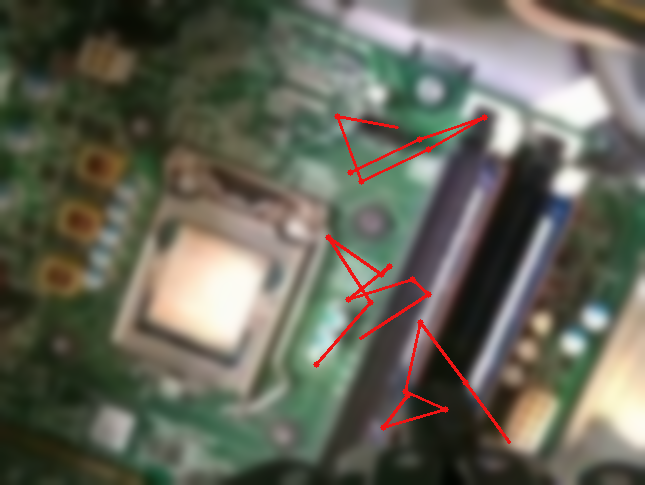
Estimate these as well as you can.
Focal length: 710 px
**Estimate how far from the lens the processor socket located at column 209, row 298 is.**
219 mm

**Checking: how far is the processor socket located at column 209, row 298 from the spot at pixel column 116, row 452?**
63 mm

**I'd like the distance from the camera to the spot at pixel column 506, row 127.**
187 mm

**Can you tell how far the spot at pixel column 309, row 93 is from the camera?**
209 mm

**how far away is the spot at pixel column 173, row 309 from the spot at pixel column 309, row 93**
78 mm

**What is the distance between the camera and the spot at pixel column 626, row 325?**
222 mm

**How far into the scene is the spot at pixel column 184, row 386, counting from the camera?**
229 mm

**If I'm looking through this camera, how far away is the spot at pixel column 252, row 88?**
210 mm

